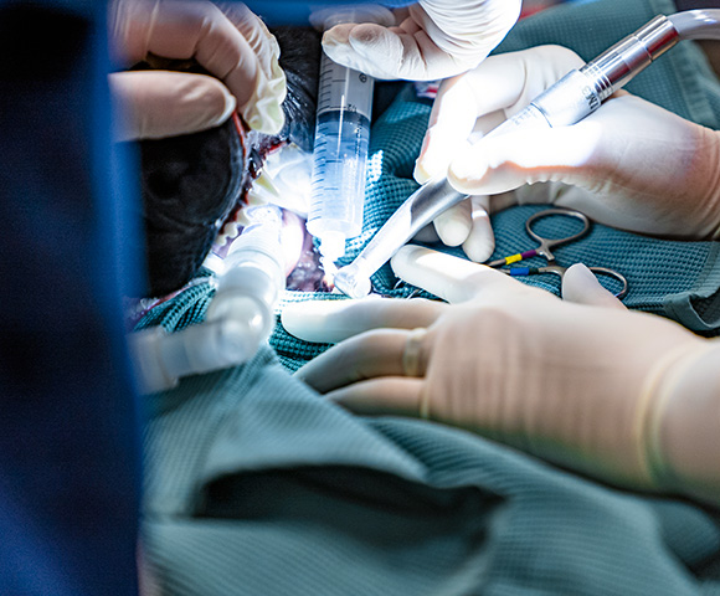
Confirm or deny: the syringe located at (342, 139) is wider than 4.3 centimeters.
(A) No
(B) Yes
Answer:
(A)
The metal handpiece shaft located at (534, 114) — how long is it?
(A) 14.3 centimeters
(B) 7.6 centimeters
(C) 4.0 centimeters
Answer:
(A)
If I drew a straight line from the metal cylinder located at (630, 56) to the metal scissors located at (551, 246), how long would it be?
(A) 4.6 centimeters
(B) 6.9 centimeters
Answer:
(B)
